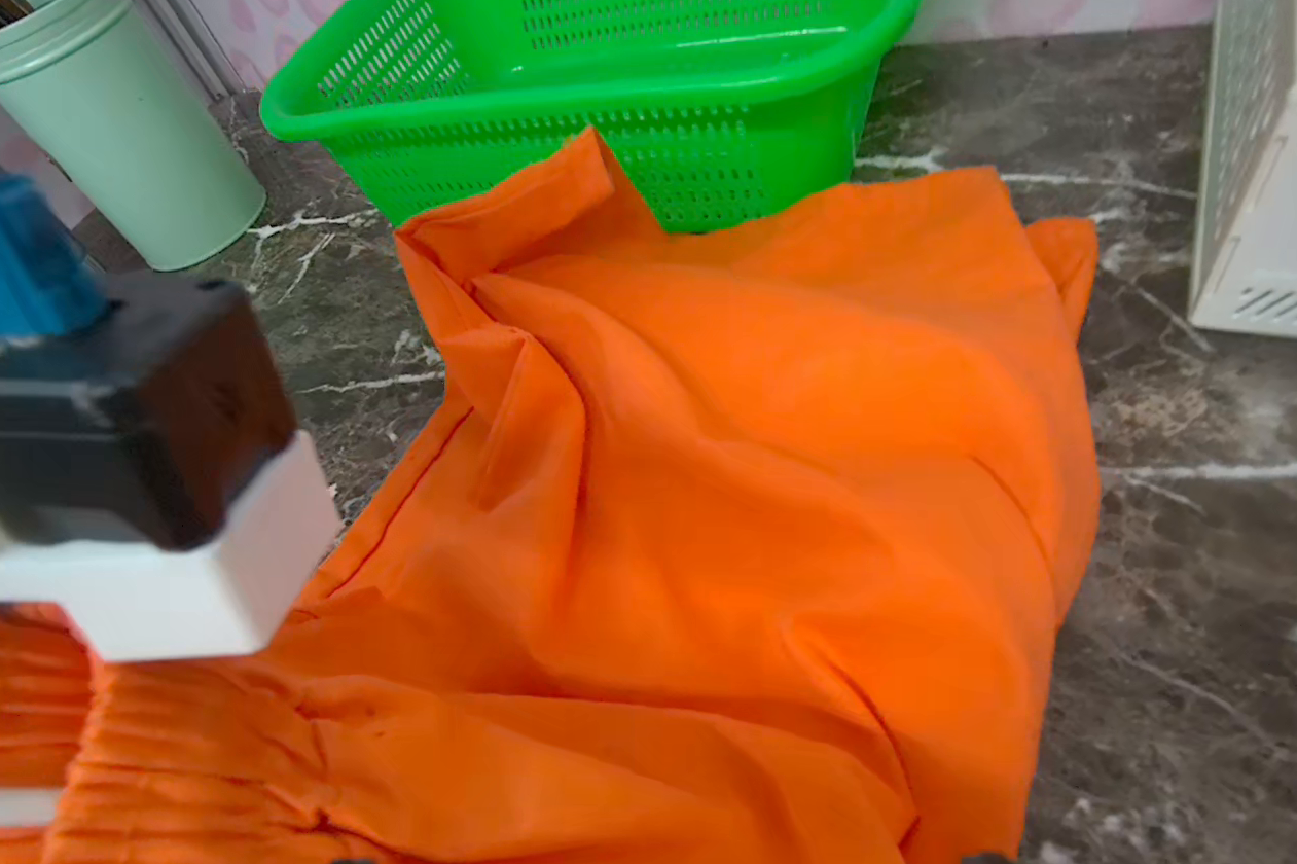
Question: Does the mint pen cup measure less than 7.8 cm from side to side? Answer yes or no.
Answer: No.

